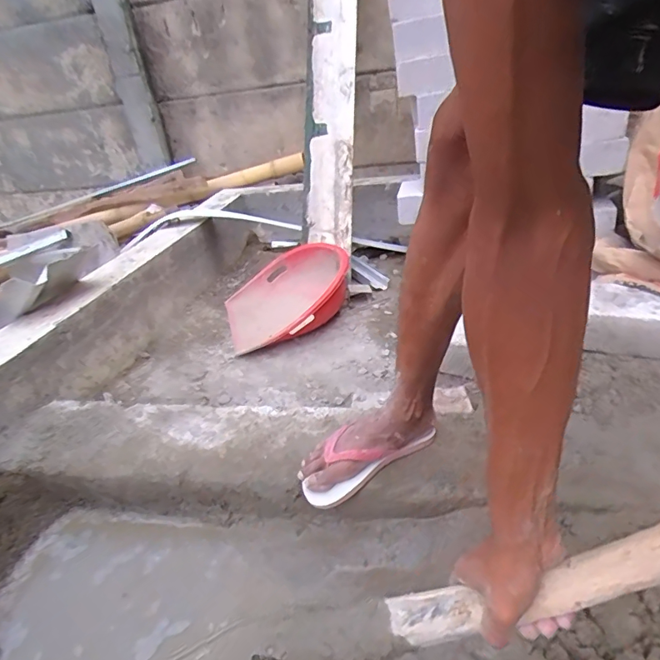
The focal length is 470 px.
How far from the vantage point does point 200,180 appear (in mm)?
2217

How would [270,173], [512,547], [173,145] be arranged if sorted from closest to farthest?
[512,547], [270,173], [173,145]

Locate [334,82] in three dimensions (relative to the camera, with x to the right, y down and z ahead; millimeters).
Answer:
(16, -870, 1647)

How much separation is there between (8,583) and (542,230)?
2.948 feet

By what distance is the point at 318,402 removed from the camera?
1.067 m

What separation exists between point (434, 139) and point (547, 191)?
0.805ft

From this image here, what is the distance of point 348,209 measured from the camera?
163.1 cm

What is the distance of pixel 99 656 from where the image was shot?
63.0 cm

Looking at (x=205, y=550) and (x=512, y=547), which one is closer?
(x=512, y=547)

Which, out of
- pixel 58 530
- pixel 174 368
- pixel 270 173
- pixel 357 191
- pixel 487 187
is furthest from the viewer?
pixel 270 173

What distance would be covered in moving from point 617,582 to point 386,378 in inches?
29.06

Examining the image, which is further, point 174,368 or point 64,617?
point 174,368

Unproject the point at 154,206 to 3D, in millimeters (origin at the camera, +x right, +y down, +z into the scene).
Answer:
(-802, -566, 2138)

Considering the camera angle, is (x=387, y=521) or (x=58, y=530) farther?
(x=58, y=530)

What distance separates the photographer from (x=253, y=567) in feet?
2.346

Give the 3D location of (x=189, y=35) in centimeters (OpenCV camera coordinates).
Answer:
(-68.4, -143.5, 227.7)

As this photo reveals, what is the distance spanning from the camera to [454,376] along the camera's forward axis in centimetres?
105.4

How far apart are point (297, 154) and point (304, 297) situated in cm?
108.4

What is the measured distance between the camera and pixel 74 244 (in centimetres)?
166.1

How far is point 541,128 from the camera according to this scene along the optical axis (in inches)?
9.60

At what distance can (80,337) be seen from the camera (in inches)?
44.02

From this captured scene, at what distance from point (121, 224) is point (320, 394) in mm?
1453

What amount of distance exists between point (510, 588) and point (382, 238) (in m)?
1.660
